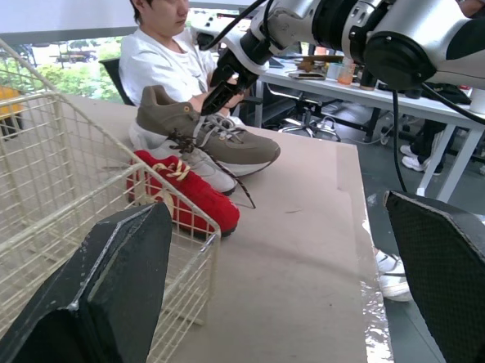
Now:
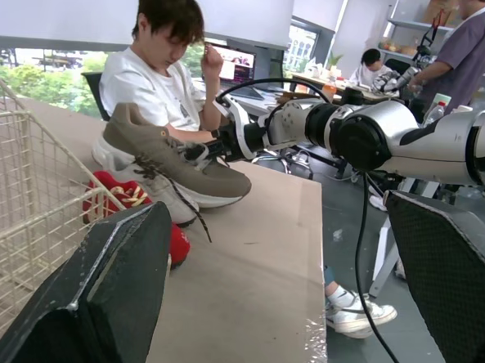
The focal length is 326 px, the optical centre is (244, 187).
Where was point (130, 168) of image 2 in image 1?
[165, 144]
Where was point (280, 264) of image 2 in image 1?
[326, 230]
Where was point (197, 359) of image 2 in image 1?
[255, 330]
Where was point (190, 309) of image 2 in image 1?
[241, 281]
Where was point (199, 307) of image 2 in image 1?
[249, 279]
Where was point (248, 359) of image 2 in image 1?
[306, 327]
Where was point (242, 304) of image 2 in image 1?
[292, 273]
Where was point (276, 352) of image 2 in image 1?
[333, 319]
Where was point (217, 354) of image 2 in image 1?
[274, 324]
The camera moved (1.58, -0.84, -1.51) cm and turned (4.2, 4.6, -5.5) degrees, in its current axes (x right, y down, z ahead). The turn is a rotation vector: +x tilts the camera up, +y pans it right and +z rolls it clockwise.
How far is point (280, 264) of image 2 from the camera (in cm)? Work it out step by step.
Match in image 1: (326, 230)
Lens distortion: small
Without the rotation = (326, 230) rotated by (-4.2, -4.6, 5.5) degrees = (294, 260)
Disparity in x = 294 - 280 = 14 px
Pixels from centre = 294 - 244 = 50 px
Depth = (focal length * move right - pixels from centre * move ahead) / disparity = (326 * 1.58 - 50 * (-1.51)) / 14 = (515.08 - (-75.5)) / 14 = 590.58 / 14 = 42.2 cm
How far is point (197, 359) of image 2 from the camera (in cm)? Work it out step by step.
Match in image 1: (255, 330)
Lens distortion: small
Without the rotation = (255, 330) rotated by (-4.2, -4.6, 5.5) degrees = (213, 359)
Disparity in x = 213 - 197 = 16 px
Pixels from centre = 213 - 244 = -31 px
Depth = (focal length * move right - pixels from centre * move ahead) / disparity = (326 * 1.58 - (-31) * (-1.51)) / 16 = (515.08 - 46.81) / 16 = 468.27 / 16 = 29.3 cm
